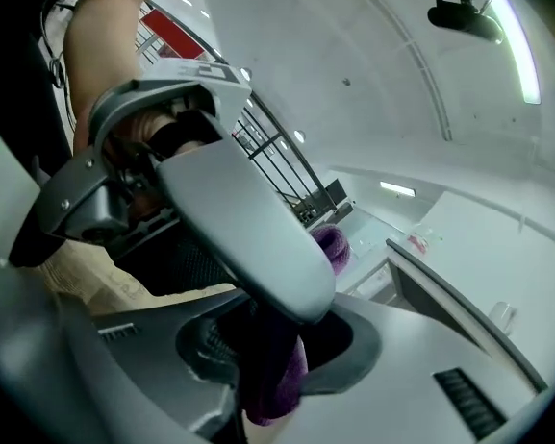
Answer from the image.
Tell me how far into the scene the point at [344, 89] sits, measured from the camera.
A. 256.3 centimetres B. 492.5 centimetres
A.
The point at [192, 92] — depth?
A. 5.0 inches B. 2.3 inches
B.
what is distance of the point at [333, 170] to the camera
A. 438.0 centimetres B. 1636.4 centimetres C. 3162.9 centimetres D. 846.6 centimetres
A.
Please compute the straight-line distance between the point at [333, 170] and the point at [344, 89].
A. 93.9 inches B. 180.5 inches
A.
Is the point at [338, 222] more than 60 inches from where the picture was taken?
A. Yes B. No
A.
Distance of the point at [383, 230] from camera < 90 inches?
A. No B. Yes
A.
